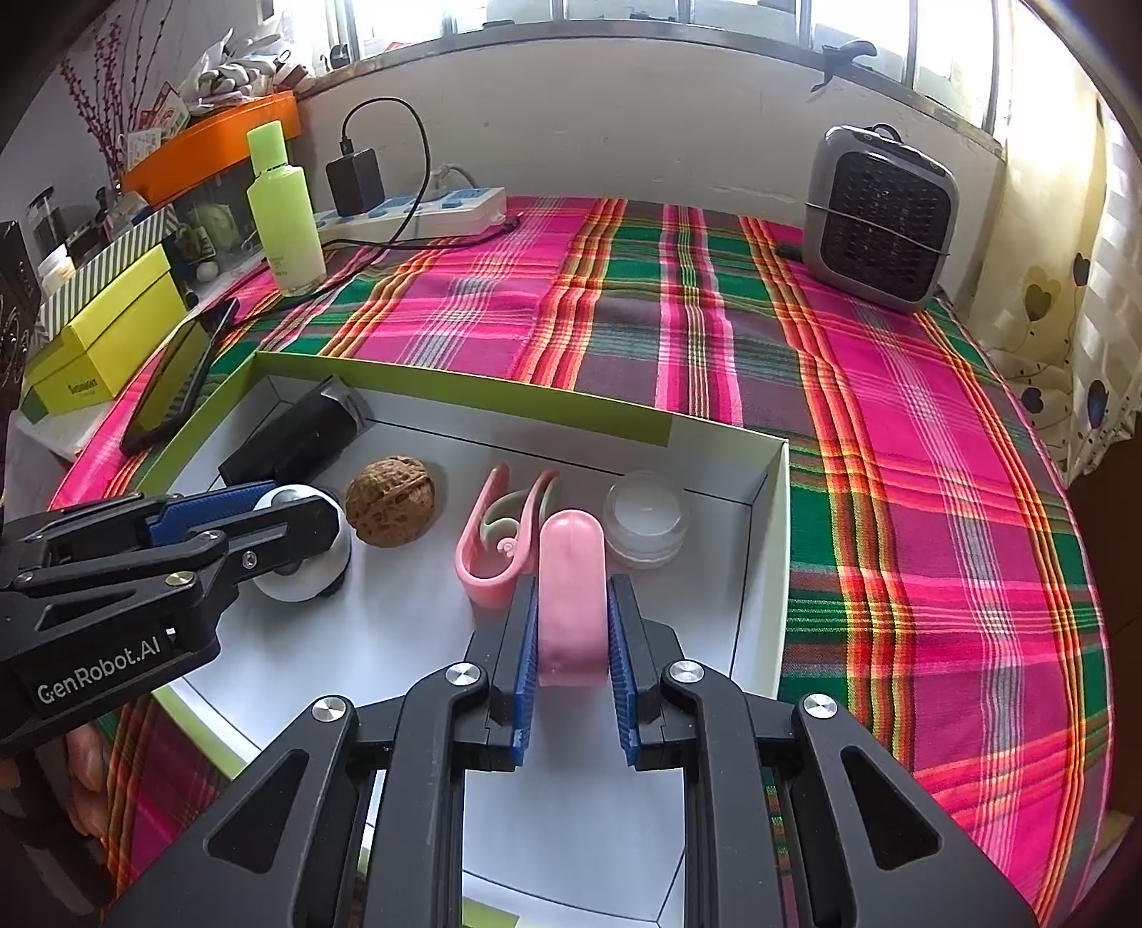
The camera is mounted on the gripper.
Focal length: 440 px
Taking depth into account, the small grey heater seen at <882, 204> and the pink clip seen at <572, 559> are 12.4 inches apart.
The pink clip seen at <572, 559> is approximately 0.7 inches in width.
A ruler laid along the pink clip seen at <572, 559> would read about 1.8 inches.
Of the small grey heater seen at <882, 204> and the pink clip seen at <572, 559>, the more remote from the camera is the small grey heater.
